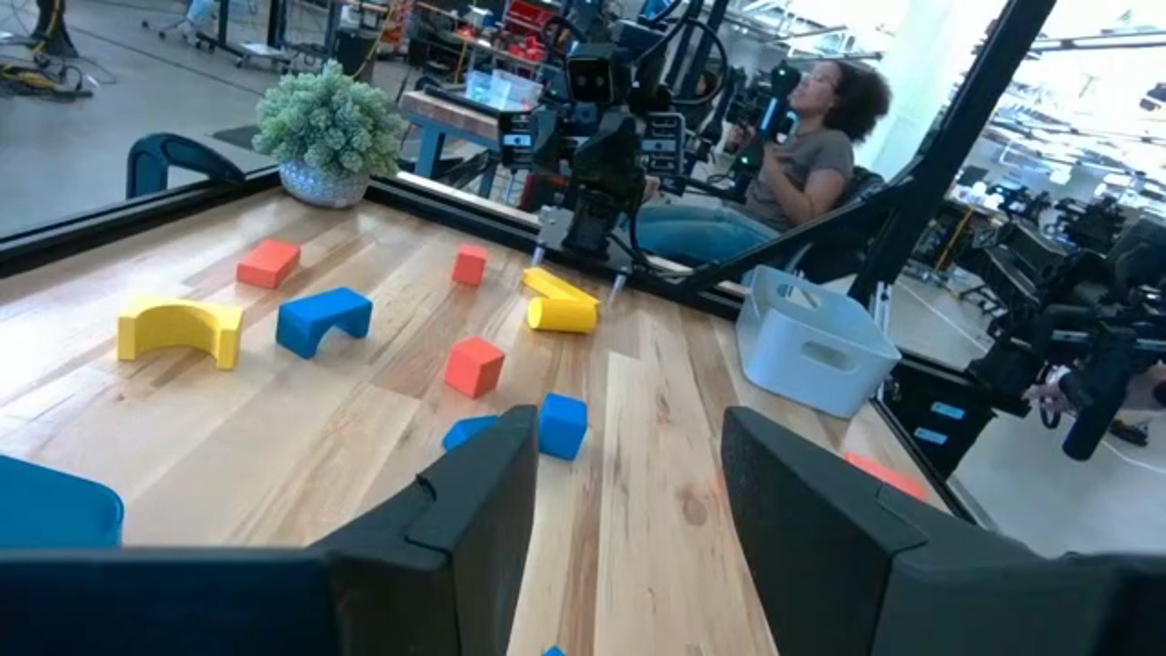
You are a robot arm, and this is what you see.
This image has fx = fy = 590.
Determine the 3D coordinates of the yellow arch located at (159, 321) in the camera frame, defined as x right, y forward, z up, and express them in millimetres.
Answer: -262, 359, 7
